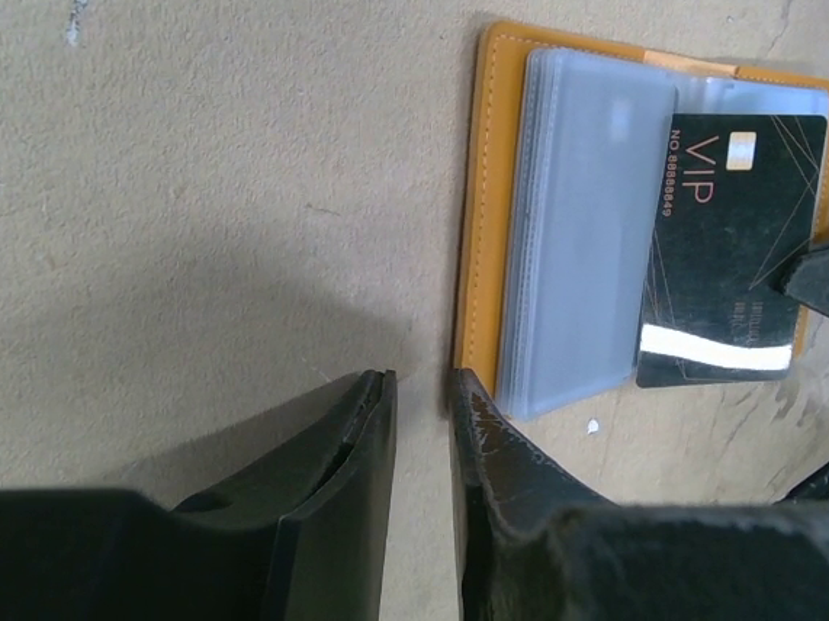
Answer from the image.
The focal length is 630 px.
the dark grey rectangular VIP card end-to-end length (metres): 0.086
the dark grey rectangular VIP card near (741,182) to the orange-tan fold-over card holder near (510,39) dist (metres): 0.087
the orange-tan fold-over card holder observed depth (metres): 0.147
